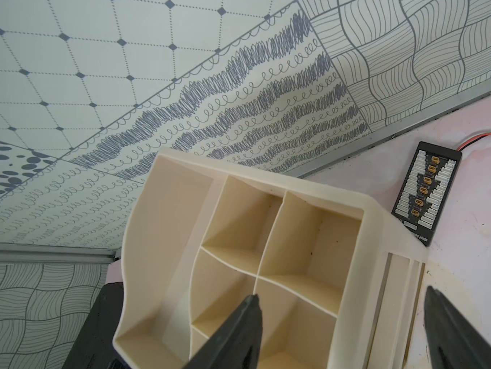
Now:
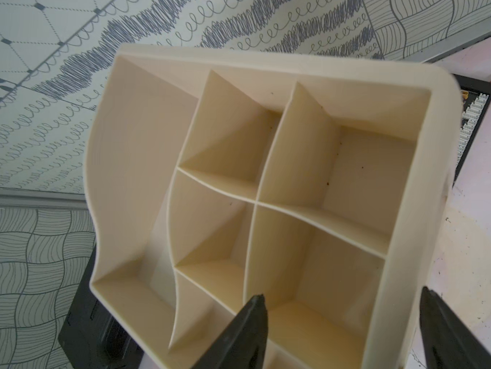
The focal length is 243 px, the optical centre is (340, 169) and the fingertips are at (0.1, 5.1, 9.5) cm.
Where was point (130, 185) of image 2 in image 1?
[155, 253]
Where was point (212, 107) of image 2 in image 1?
[230, 199]
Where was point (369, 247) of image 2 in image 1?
[328, 310]
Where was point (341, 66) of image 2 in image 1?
[313, 188]
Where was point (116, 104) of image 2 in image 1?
[153, 190]
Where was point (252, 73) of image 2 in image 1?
[257, 182]
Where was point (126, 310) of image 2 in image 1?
[144, 364]
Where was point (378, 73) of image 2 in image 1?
[334, 195]
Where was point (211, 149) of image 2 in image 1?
[225, 229]
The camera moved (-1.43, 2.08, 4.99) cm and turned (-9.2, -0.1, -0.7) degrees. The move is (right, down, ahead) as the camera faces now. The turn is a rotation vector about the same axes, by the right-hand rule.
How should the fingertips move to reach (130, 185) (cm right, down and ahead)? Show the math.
Same point in image 1: (155, 253)
Lens distortion: small
Corrected for the turn = (155, 253) rotated by (9.2, 0.1, 0.7) degrees = (162, 209)
Parallax in x = 162 - 130 = 32 px
Pixels from centre = 162 - 340 = -178 px
Depth = (focal length * move right - pixels from centre * move ahead) / parallax = (243 * (-1.43) - (-178) * 4.99) / 32 = (-347.49 - (-888.22)) / 32 = 540.73 / 32 = 16.9 cm
Right of the camera = (x - centre x) * depth / focal length = (130 - 340) * 16.9 / 243 = -14.6 cm
Down from the camera = (y - centre y) * depth / focal length = (185 - 169) * 16.9 / 243 = 1.1 cm
Offset = (right, down, depth) - fingertips = (-14.6, 1.1, 16.9) - (0.1, 5.1, 9.5) = (-14.7, -4.0, 7.4) cm
Would closing now pinch that exact spot? no
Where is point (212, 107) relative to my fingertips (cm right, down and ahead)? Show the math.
Same point in image 1: (230, 199)
Lens distortion: small, but non-square pixels can throw off triangulation
Estimated depth ≈ 12.5 cm
Right of the camera ≈ -6.6 cm
Down from the camera ≈ -2.9 cm
Offset = (right, down, depth) - fingertips = (-6.6, -2.9, 12.5) - (0.1, 5.1, 9.5) = (-6.7, -8.0, 3.0) cm
Would closing now pinch that exact spot? no
